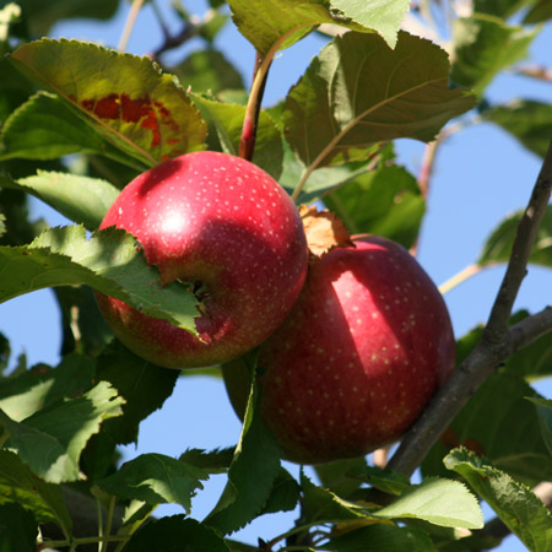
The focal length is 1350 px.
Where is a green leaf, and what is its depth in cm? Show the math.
Pixel: (118, 97)
Edges: (22, 46), (201, 144)
Size in pixels = √((201 - 22)² + (144 - 46)²) = 204 px
Real size ≈ 6.8 cm
Depth = focal length · real size / size in pixels = 1350 · 6.8 / 204 = 45.0 cm
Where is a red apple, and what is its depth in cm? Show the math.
Pixel: (352, 355)
Edges: (283, 450), (418, 264)
Size in pixels = √((418 - 283)² + (450 - 264)²) = 230 px
Real size ≈ 8.0 cm
Depth = focal length · real size / size in pixels = 1350 · 8.0 / 230 = 47.0 cm
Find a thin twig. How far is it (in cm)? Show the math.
Pixel: (253, 108)
Edges: (244, 158), (261, 55)
Size in pixels = √((261 - 244)² + (158 - 55)²) = 104 px
Real size ≈ 3.6 cm
Depth = focal length · real size / size in pixels = 1350 · 3.6 / 104 = 46.7 cm
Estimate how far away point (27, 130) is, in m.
0.494
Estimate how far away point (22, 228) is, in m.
0.569
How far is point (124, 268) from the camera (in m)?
0.379
